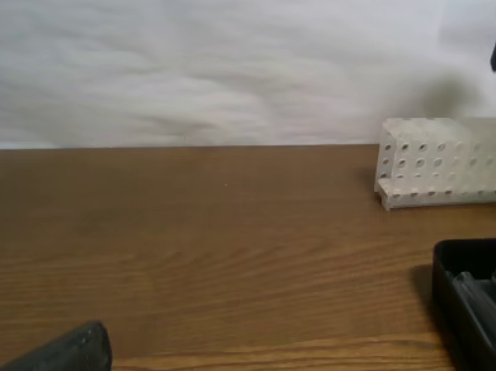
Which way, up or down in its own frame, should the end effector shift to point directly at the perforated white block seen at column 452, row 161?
down

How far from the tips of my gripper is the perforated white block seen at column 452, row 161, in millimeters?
422

